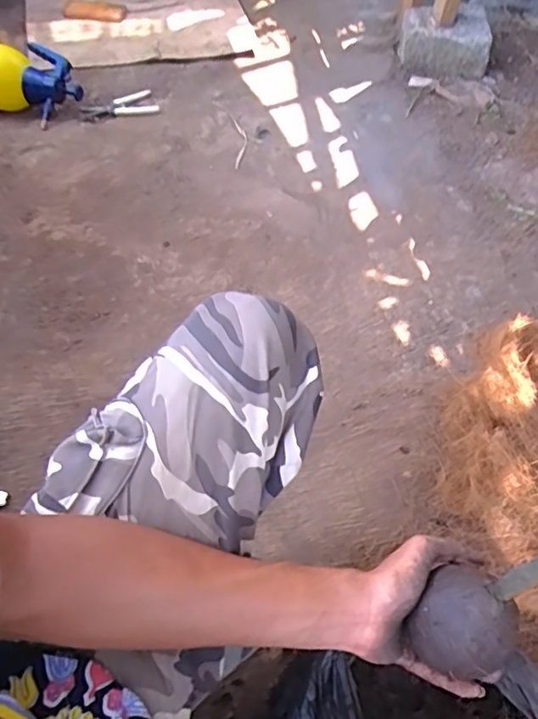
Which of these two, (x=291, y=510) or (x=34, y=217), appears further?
(x=34, y=217)

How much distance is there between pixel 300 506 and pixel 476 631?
0.345 m

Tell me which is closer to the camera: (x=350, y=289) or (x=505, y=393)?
(x=505, y=393)

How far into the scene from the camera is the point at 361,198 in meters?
1.041

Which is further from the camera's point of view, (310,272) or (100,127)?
(100,127)

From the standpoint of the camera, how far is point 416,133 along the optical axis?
45.41 inches

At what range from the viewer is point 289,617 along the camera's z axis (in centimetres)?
38.2

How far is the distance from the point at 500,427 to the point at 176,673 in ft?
1.599

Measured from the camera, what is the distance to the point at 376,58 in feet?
4.334

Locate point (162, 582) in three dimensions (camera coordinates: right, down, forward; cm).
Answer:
(-7.1, 14.9, 35.5)

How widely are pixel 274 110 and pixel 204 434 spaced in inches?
40.40

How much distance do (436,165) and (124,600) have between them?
1029 millimetres

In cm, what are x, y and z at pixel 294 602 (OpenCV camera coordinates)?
(1.8, 17.5, 38.5)

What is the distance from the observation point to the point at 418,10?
49.34 inches

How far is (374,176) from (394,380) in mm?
488

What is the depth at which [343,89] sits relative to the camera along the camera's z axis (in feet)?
4.114

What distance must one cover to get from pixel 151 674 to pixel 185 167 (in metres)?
0.933

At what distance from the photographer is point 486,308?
88.1cm

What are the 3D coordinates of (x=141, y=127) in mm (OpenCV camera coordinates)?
(-279, -506, 1161)

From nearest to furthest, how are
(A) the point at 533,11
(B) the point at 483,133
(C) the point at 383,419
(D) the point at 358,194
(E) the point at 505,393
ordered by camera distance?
(E) the point at 505,393 → (C) the point at 383,419 → (D) the point at 358,194 → (B) the point at 483,133 → (A) the point at 533,11

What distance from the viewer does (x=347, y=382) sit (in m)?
0.811

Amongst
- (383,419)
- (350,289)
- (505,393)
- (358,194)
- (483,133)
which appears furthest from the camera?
(483,133)

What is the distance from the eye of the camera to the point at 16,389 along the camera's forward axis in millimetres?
796
